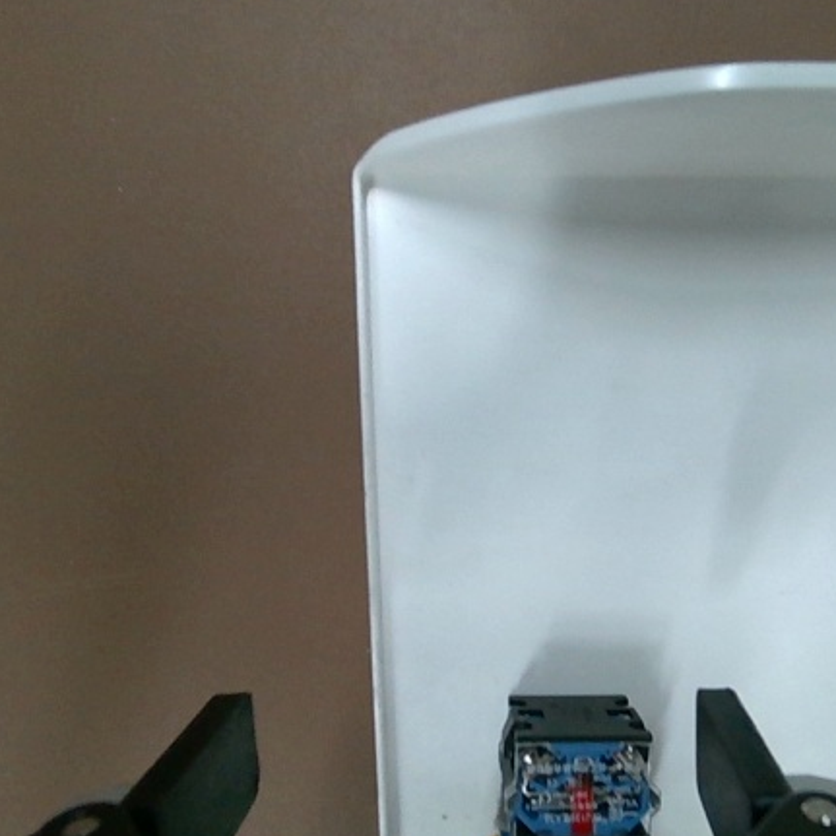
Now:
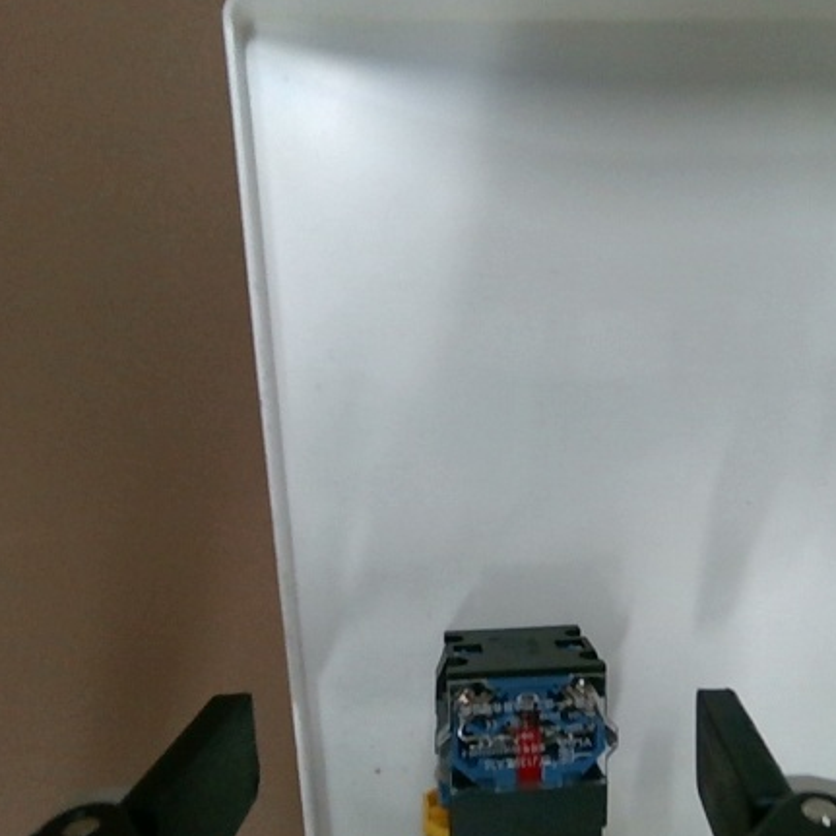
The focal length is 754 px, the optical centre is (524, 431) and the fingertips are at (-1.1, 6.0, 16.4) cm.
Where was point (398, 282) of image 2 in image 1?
[483, 393]
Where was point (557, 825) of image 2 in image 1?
out of view
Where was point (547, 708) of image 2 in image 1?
[600, 771]
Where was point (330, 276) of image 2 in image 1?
[426, 387]
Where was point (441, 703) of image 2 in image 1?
[507, 761]
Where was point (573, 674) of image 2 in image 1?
[623, 741]
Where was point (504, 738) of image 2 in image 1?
[562, 795]
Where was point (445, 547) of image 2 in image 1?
[512, 622]
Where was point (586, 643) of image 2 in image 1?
[634, 713]
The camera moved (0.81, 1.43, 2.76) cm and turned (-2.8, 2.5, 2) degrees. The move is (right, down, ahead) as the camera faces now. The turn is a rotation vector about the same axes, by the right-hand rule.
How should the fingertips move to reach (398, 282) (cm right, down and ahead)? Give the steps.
In image 1: (483, 393)
Lens distortion: small
Corrected for the turn = (483, 393) rotated by (2.8, -2.5, -2) degrees = (448, 358)
Parallax in y = 358 - 282 = 76 px
Pixels from centre = 358 - 431 = -73 px
Depth = (focal length * move down - pixels from centre * move ahead) / parallax = (754 * 1.43 - (-73) * 2.76) / 76 = (1078.22 - (-201.48)) / 76 = 1279.7 / 76 = 16.8 cm
Right of the camera = (x - centre x) * depth / focal length = (398 - 524) * 16.8 / 754 = -2.8 cm
Down from the camera = (y - centre y) * depth / focal length = (282 - 431) * 16.8 / 754 = -3.3 cm
Offset = (right, down, depth) - fingertips = (-2.8, -3.3, 16.8) - (-1.1, 6.0, 16.4) = (-1.7, -9.3, 0.4) cm
Would closing now pinch that exact spot? no
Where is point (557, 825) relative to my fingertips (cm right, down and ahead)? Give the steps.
In image 1: out of view, so can't triangulate
Depth by eye ~ 15.7 cm
Right of the camera = (x - centre x) * depth / focal length = (557 - 524) * 15.7 / 754 = 0.7 cm
Down from the camera = (y - centre y) * depth / focal length = (825 - 431) * 15.7 / 754 = 8.2 cm
Offset = (right, down, depth) - fingertips = (0.7, 8.2, 15.7) - (-1.1, 6.0, 16.4) = (1.8, 2.2, -0.7) cm
Would closing now pinch that exact spot? no
